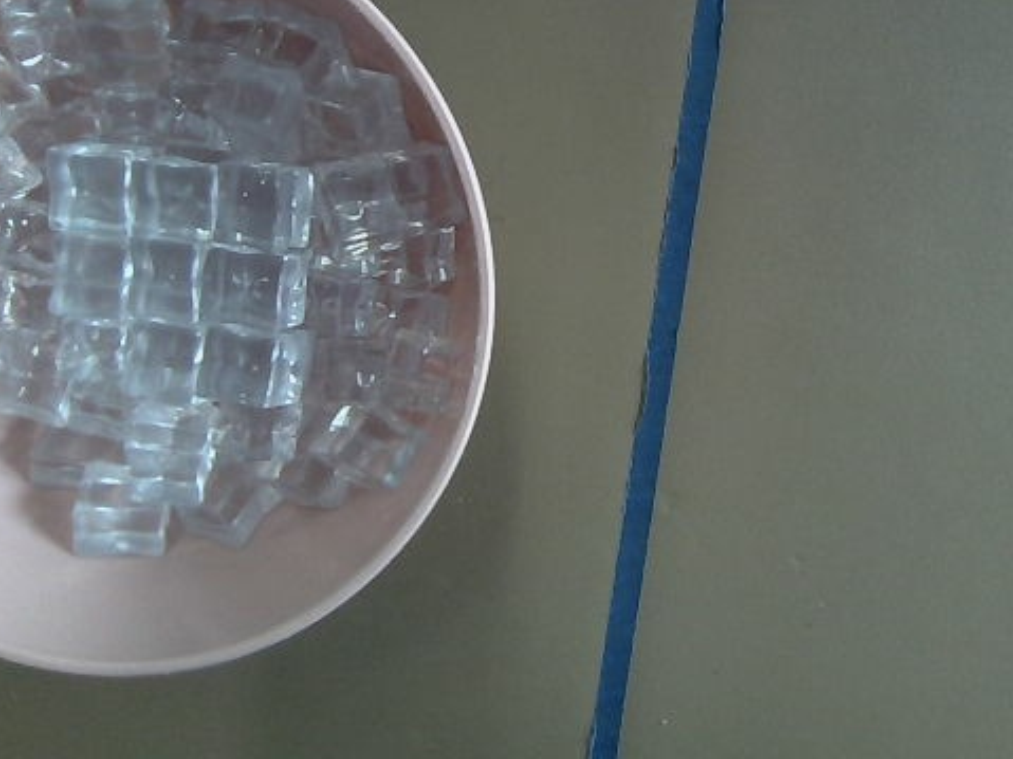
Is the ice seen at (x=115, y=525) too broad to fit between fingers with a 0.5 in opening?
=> Yes
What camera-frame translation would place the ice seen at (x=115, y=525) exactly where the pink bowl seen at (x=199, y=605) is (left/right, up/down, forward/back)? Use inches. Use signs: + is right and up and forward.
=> [1.3, -0.7, -0.6]
